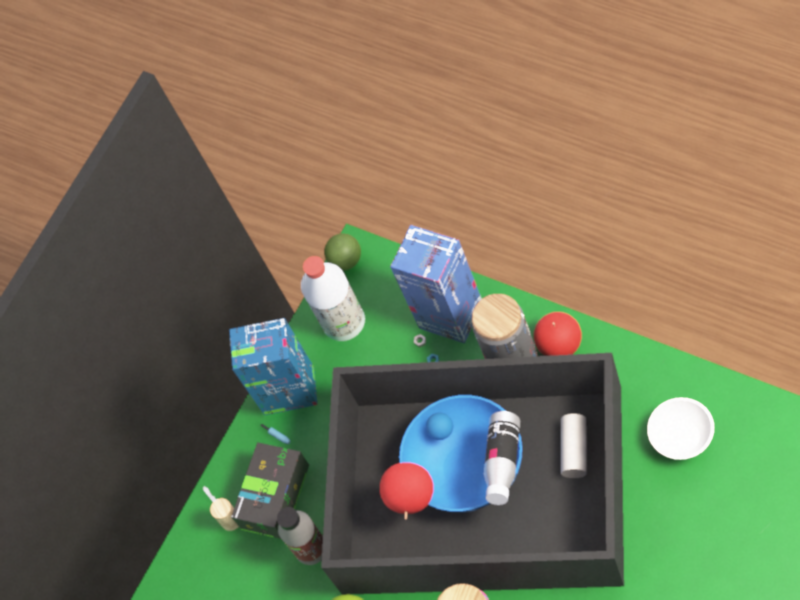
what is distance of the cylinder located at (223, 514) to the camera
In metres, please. 2.76m
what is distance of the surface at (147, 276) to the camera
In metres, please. 3.06m
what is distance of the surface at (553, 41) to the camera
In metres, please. 3.94m
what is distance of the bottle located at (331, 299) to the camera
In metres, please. 2.79m
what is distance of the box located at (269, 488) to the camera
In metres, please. 2.76m
